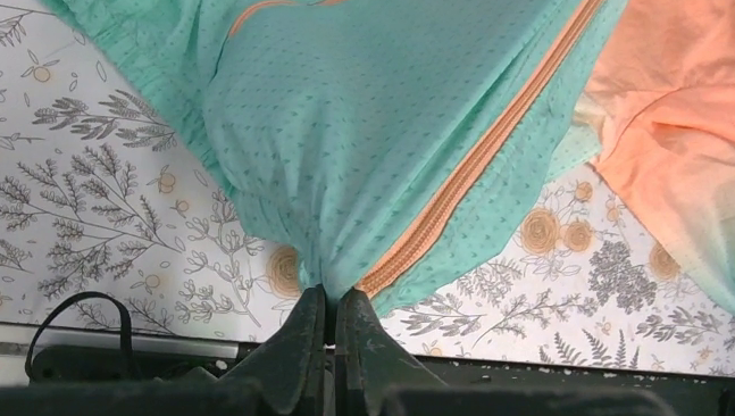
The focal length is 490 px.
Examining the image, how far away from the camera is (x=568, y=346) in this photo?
1.421ft

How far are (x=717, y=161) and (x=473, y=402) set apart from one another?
1.795ft

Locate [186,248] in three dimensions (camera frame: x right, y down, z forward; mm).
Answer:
(-124, 28, 329)

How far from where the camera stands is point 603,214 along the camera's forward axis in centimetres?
44.6

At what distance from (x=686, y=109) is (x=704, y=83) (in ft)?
0.126

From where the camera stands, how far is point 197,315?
0.330m

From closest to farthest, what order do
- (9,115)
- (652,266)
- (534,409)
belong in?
(534,409) < (9,115) < (652,266)

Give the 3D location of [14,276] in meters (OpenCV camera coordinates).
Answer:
(-0.224, 0.043, 0.295)

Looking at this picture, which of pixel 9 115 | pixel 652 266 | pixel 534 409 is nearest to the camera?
pixel 534 409

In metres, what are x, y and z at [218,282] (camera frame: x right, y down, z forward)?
(-0.105, 0.052, 0.336)

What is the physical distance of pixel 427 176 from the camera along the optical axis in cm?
14.5

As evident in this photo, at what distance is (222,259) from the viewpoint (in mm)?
337

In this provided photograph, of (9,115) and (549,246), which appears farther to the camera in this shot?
(549,246)

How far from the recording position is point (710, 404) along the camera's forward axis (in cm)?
48.7

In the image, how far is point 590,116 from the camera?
1.348 ft

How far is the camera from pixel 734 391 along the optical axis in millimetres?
496

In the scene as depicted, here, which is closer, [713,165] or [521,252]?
[521,252]

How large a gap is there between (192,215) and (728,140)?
0.493 m

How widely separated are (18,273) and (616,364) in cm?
48.8

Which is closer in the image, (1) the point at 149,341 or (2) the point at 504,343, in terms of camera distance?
(1) the point at 149,341

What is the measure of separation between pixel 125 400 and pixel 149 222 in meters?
0.319

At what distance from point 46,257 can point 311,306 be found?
0.870ft

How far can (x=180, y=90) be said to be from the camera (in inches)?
12.58
